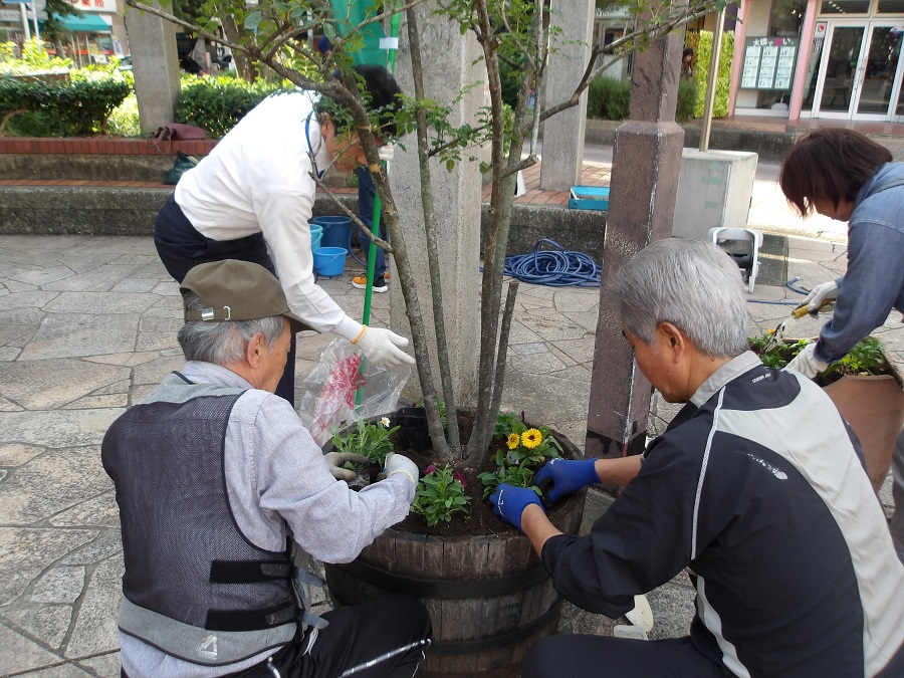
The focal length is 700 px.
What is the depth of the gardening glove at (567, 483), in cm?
158.5
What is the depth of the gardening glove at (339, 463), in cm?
165.2
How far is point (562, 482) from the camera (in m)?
1.532
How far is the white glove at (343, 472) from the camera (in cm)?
165.2
